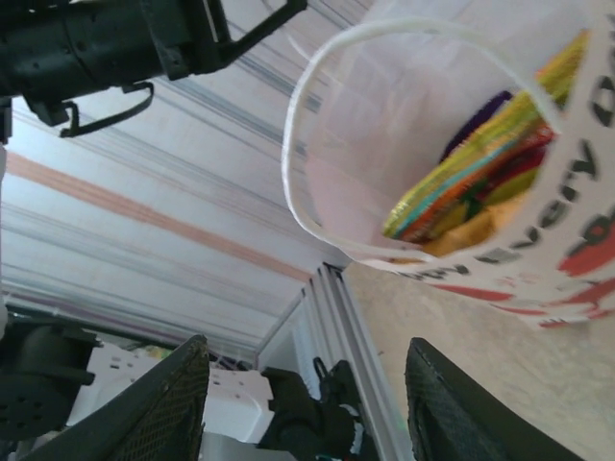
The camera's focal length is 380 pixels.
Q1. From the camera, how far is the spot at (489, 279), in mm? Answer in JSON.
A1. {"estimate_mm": 187}

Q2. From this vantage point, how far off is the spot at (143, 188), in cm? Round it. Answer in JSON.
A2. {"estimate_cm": 61}

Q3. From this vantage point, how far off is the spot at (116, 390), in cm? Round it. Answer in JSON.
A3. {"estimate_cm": 34}

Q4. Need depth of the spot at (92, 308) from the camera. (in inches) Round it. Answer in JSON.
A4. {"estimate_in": 28}

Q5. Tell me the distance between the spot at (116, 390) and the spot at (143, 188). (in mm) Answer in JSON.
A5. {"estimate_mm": 353}

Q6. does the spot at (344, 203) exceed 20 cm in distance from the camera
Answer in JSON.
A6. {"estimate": true}

